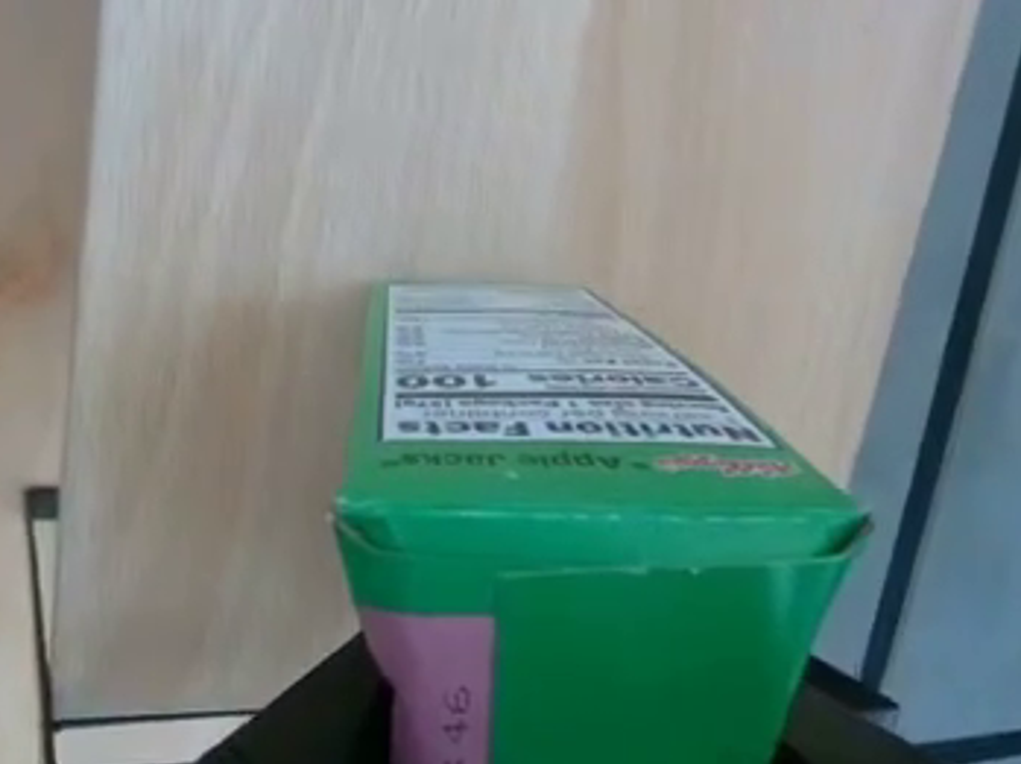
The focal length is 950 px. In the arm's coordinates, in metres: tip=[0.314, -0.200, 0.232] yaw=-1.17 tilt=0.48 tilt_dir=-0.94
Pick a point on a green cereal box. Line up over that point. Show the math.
Green cereal box: pixel (589, 572)
Going straight down, the gripper lands at: (296, 496)
Offset right in the picture: about -0.017 m, after correcting for the viewing angle (in raw pixels, the point is right of the landing spot)
Offset up in the picture: about 0.024 m, after correcting for the viewing angle (in raw pixels, the point is below the landing spot)
Picture right, in the arm's axes = (cos(yaw), sin(yaw)) = (cos(-1.17), sin(-1.17)) = (0.390, -0.921)
Picture up, in the arm's axes = (-sin(yaw), cos(yaw)) = (0.921, 0.390)
Move = offset right * picture right + offset up * picture up = -0.017 * (0.390, -0.921) + 0.024 * (0.921, 0.390) = (0.015, 0.025) m
Goal = tip + move = (0.314, -0.200) + (0.015, 0.025) = (0.329, -0.175) m
Distance to move = sqrt(0.015^2 + 0.025^2) = 0.029 m
Lined up to begin with (within 0.02 m)? 0.029 >= 0.02, so no
